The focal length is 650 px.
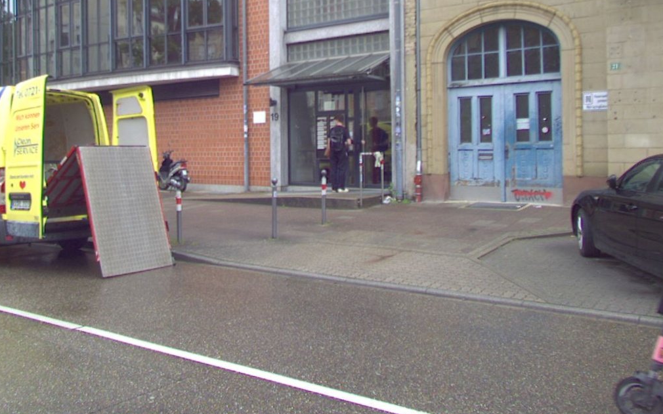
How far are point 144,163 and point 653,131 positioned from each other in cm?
872

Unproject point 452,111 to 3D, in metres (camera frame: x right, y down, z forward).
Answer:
(2.56, -2.02, 14.56)

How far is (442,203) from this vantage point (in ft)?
47.6

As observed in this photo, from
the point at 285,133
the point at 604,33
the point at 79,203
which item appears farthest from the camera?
the point at 285,133

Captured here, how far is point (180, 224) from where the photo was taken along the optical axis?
1203 centimetres

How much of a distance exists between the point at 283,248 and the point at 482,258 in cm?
275

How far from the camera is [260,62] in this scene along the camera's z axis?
55.0 ft

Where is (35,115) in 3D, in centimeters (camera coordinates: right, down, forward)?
(-366, -108, 766)

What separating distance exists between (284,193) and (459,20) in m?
5.78

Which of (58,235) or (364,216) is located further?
(364,216)

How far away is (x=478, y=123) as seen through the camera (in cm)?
1436

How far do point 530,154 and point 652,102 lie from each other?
8.04 feet

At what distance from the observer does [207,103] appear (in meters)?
17.8

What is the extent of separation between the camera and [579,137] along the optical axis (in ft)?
43.0

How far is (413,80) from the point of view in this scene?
14.7 metres

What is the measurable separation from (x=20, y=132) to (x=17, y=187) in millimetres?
679

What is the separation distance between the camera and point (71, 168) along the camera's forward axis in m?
8.22

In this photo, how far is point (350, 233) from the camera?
432 inches

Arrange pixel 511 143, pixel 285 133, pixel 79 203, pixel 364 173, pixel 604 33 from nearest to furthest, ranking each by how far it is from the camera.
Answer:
pixel 79 203
pixel 604 33
pixel 511 143
pixel 364 173
pixel 285 133

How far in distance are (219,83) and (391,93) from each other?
519cm

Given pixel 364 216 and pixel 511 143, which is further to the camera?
pixel 511 143

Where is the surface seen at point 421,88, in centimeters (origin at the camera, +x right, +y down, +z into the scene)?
(193, -252, 1455)
